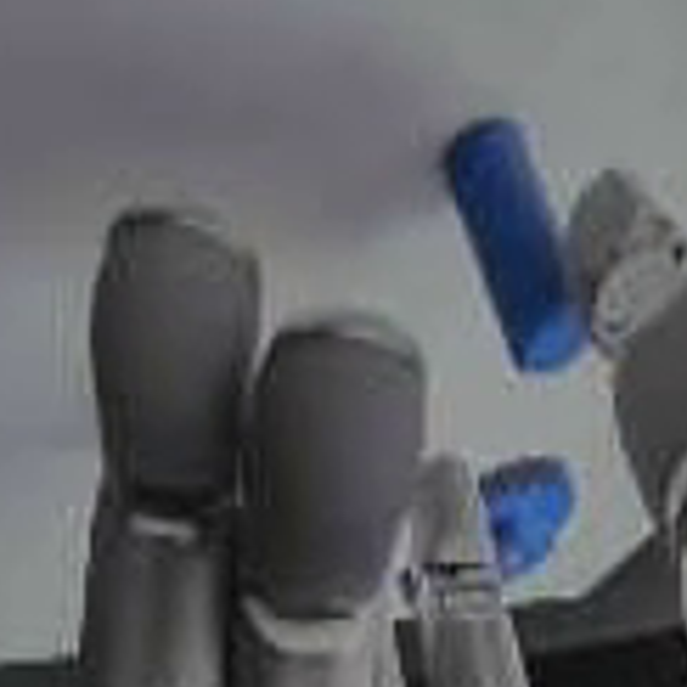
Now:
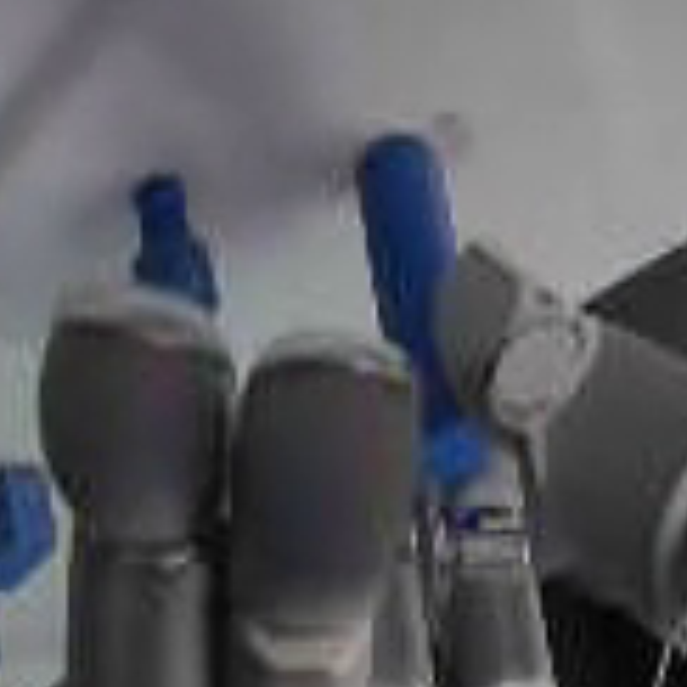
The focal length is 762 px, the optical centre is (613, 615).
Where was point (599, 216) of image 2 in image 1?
out of view
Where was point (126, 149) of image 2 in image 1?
out of view
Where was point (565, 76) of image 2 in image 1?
out of view
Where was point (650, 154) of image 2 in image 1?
out of view
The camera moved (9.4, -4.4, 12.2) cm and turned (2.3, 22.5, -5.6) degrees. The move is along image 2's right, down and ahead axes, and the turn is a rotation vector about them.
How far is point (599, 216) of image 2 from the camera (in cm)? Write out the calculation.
Same point in image 1: out of view, so can't triangulate
Depth ≈ 19.5 cm
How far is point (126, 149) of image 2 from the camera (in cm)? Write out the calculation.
Same point in image 1: out of view, so can't triangulate
Depth ≈ 9.5 cm
